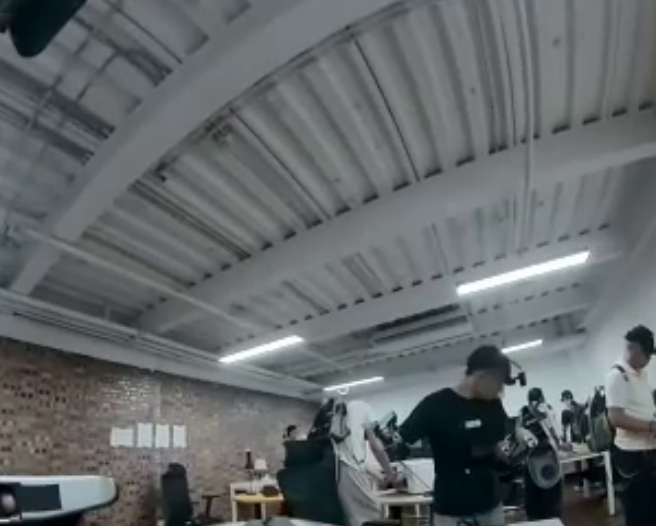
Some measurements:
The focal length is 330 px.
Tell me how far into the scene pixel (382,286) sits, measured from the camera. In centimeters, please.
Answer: 403.0 centimeters.
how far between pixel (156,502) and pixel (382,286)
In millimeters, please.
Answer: 3878 millimeters.
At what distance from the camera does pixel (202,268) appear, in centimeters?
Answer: 318.5 centimeters.
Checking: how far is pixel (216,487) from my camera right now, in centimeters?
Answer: 383.3 centimeters.
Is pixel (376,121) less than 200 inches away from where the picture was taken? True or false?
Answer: True.
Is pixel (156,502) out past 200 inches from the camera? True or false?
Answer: False.
